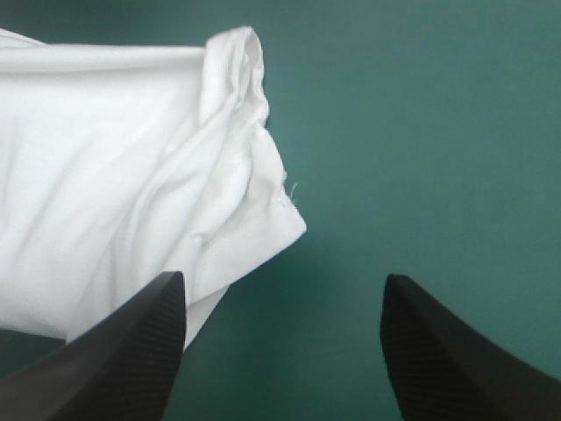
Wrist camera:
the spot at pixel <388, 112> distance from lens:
24.8 cm
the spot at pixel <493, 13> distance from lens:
25.5 cm
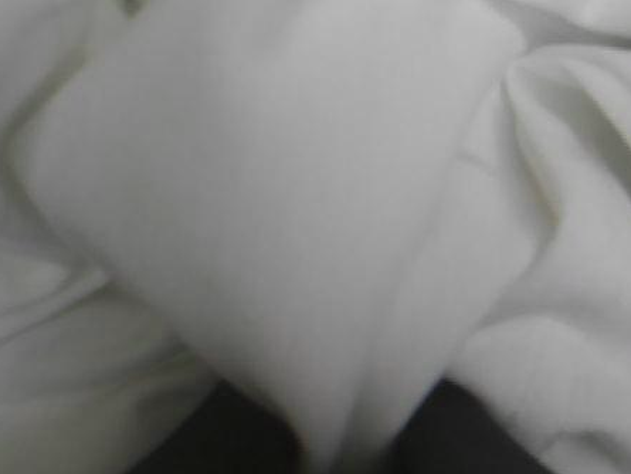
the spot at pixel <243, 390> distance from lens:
9.1 cm
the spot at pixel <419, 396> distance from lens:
9.0 cm
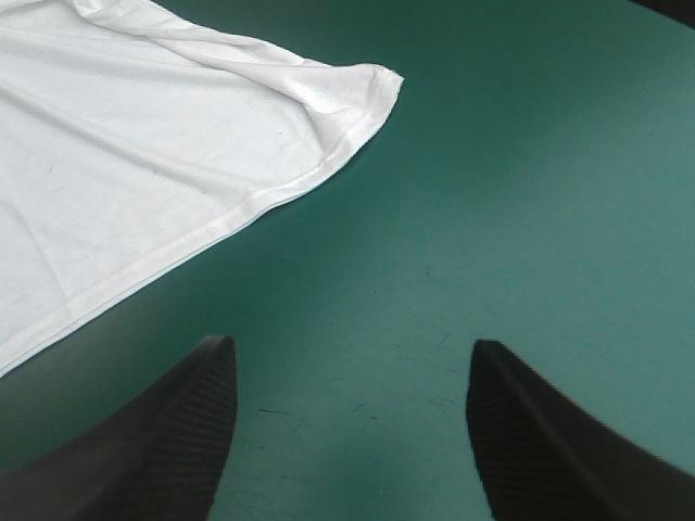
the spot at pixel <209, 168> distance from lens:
47.1 cm
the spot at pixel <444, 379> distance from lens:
40.4 cm
